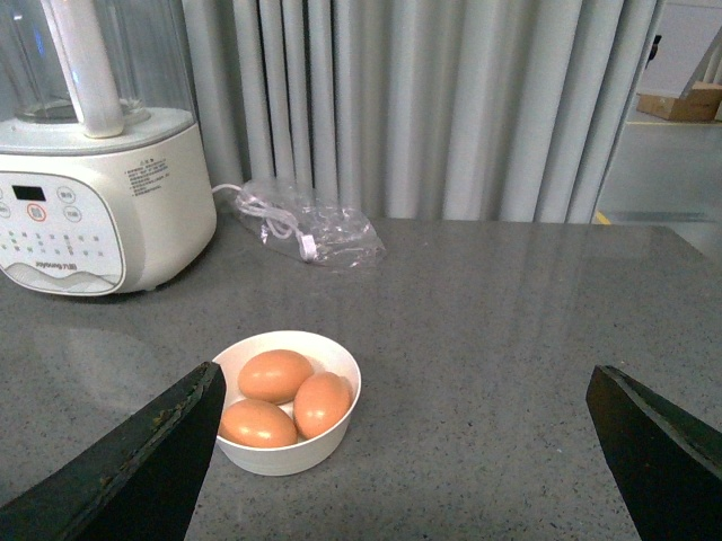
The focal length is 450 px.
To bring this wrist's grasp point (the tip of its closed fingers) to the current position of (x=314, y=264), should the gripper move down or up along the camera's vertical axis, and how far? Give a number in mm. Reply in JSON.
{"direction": "up", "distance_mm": 37}

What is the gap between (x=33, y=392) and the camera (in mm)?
380

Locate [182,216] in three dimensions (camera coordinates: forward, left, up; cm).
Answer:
(49.7, 19.9, 6.6)

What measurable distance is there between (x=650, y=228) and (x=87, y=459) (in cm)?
77.4

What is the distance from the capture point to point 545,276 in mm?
551

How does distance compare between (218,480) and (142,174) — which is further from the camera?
(142,174)

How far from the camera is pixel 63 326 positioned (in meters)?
0.461

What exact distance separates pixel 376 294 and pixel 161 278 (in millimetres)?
241

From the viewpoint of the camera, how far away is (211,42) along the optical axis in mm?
580

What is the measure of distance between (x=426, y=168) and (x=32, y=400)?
1.870ft

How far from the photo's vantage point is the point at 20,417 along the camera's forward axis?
0.357 m

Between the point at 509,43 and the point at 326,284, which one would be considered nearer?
the point at 326,284

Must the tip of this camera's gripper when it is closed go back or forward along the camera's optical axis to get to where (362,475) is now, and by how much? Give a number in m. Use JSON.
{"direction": "forward", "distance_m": 0.211}

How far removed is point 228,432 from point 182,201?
0.952 ft

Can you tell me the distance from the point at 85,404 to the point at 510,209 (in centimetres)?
61.6

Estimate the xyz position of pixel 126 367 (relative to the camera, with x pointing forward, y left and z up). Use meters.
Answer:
(0.405, 0.213, -0.084)

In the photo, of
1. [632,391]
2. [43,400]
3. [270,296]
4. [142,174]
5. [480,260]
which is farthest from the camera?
[480,260]

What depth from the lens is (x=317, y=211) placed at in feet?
1.975

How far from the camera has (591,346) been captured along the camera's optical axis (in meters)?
0.433

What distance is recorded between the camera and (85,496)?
0.205ft

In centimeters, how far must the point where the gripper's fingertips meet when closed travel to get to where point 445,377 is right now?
31.0

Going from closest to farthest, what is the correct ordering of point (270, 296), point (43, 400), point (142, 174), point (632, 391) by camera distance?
1. point (632, 391)
2. point (43, 400)
3. point (142, 174)
4. point (270, 296)

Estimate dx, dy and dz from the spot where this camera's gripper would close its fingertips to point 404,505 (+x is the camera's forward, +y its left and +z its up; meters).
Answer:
(0.192, -0.020, -0.128)

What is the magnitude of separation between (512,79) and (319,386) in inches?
20.66

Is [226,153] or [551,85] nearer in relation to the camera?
[551,85]

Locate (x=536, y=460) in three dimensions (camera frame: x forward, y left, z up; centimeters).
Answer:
(32.1, -12.6, -13.3)

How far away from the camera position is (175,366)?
1.334 ft
